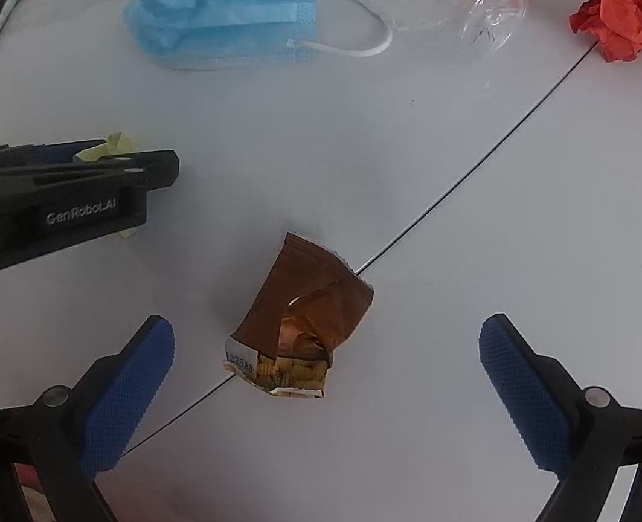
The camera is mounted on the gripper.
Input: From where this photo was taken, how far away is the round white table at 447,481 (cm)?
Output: roughly 14.0cm
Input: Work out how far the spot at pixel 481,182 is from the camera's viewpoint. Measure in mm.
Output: roughly 153mm
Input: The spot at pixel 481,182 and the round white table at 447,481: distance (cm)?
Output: roughly 13.7cm
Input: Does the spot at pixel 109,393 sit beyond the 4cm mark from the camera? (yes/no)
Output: yes
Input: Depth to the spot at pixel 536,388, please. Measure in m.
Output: roughly 0.074m
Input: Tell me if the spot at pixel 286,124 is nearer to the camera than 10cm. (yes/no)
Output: no
